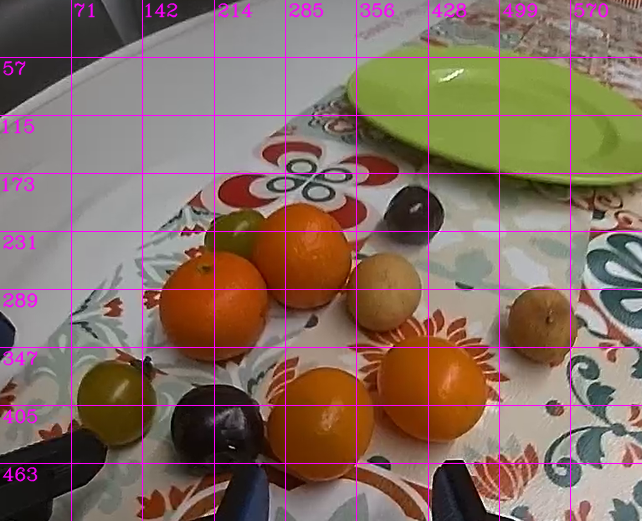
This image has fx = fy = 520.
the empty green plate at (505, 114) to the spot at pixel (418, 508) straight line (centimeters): 28
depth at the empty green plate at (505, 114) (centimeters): 34
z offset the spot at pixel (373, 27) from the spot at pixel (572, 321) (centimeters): 37
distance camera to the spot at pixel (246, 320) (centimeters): 17
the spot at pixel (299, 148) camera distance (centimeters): 31
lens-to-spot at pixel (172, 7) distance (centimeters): 103
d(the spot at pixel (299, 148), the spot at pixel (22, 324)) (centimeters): 18
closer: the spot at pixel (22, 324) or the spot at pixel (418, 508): spot at pixel (418, 508)
